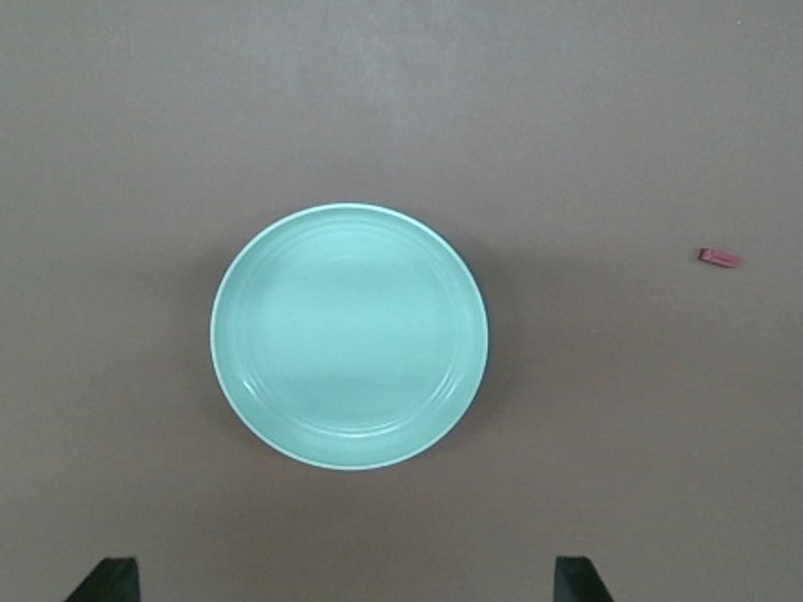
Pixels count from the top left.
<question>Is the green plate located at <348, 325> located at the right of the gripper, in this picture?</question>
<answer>no</answer>
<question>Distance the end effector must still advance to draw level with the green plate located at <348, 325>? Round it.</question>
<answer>about 35 centimetres</answer>
